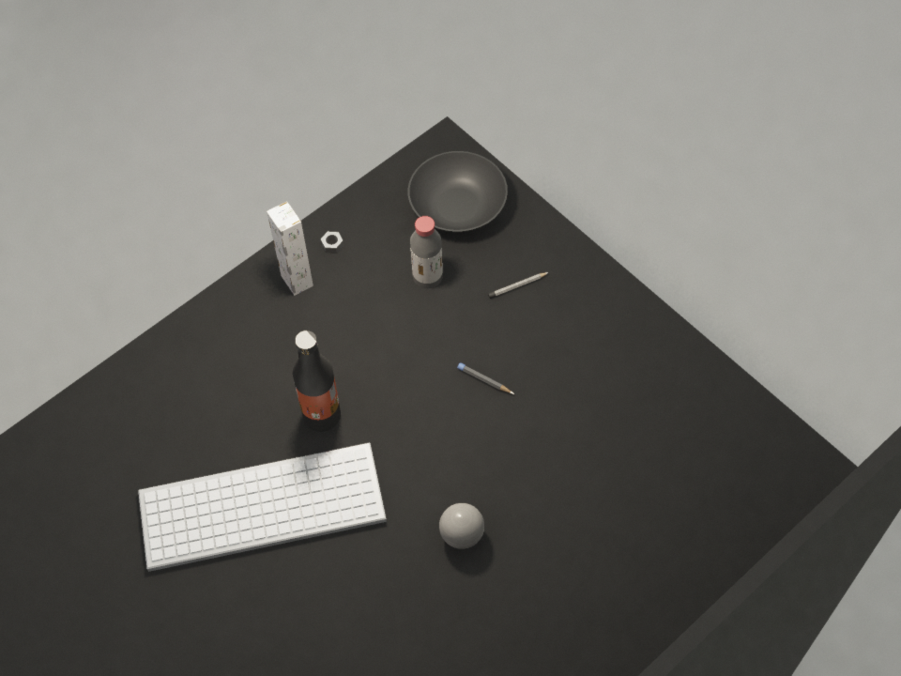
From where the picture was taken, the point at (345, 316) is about 2.25 metres away.
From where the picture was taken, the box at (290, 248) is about 2.17 metres away.
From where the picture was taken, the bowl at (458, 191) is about 2.38 metres away.
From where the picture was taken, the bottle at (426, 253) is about 2.19 metres away.
